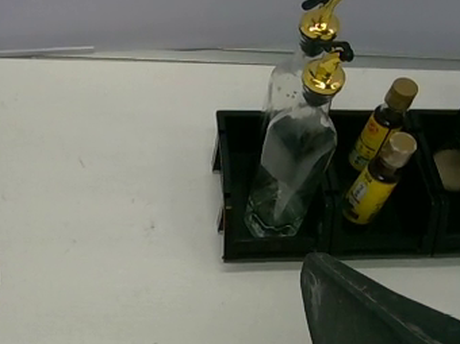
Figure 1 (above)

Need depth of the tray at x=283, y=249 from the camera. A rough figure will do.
602 millimetres
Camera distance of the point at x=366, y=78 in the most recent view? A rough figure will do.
832 millimetres
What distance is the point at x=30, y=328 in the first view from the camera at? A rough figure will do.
548 millimetres
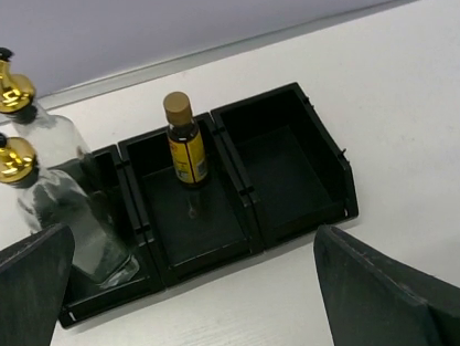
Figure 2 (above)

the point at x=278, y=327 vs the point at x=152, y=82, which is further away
The point at x=152, y=82
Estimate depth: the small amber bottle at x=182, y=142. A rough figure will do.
489 millimetres
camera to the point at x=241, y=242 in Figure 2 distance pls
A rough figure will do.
489 millimetres
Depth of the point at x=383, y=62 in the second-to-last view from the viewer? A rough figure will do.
867 millimetres
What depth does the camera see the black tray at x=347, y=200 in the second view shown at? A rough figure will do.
508 millimetres
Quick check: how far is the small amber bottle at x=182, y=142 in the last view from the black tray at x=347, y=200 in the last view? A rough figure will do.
202 millimetres
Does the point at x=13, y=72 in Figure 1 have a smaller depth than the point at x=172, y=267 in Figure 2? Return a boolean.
False
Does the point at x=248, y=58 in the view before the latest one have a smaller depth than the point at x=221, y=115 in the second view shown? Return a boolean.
False
